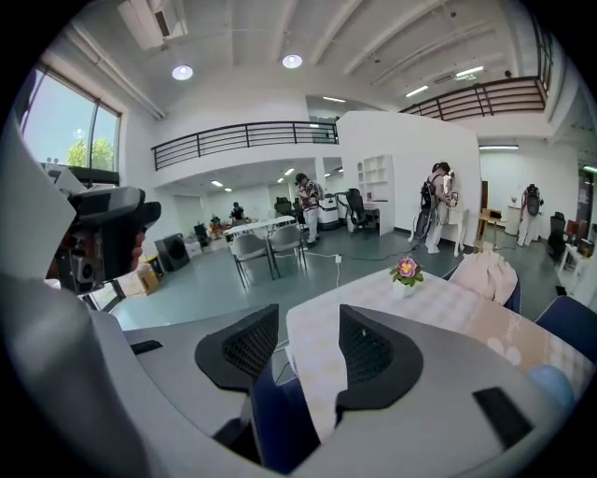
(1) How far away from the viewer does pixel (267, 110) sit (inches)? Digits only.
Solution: 139.3
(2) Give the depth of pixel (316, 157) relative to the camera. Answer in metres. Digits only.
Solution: 4.201
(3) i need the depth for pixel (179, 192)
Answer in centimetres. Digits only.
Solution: 438.5
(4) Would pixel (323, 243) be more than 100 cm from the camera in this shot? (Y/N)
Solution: Y
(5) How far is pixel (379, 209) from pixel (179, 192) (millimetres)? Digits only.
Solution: 6863
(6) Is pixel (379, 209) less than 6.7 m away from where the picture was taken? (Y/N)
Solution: Y
